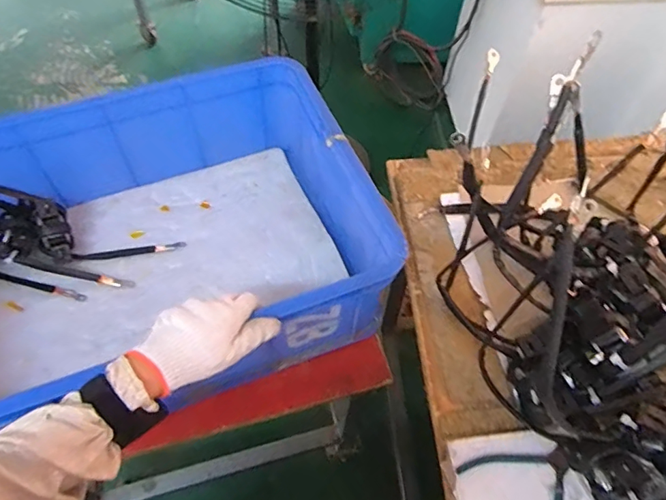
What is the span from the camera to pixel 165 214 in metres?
0.85

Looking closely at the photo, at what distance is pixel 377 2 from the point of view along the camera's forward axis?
6.730 feet

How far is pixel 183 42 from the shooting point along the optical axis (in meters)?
2.50

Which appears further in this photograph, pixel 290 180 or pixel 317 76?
pixel 317 76

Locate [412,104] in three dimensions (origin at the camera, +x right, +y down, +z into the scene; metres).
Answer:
(0.356, -0.660, 2.199)

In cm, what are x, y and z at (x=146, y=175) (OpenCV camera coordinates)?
(-33.9, -13.5, 87.7)

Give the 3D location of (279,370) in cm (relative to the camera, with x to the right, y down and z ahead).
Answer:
(-7.7, 17.2, 69.7)

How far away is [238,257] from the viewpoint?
31.25 inches

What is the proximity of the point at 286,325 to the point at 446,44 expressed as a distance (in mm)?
1532

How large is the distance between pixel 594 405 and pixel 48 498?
575mm

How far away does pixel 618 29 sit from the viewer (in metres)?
1.34

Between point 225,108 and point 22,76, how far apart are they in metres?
2.12

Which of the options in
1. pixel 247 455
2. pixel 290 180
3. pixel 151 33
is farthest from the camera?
pixel 151 33

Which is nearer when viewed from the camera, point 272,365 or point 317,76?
point 272,365

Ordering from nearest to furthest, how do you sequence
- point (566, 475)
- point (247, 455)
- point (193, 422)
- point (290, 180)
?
point (566, 475), point (193, 422), point (290, 180), point (247, 455)

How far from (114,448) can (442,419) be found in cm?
39.3

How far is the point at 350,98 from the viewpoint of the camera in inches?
91.95

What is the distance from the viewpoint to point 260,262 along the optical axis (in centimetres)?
78.6

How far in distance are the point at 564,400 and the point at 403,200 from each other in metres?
0.39

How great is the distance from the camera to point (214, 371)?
48.2cm

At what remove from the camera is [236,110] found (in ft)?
2.73

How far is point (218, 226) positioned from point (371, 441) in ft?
2.44
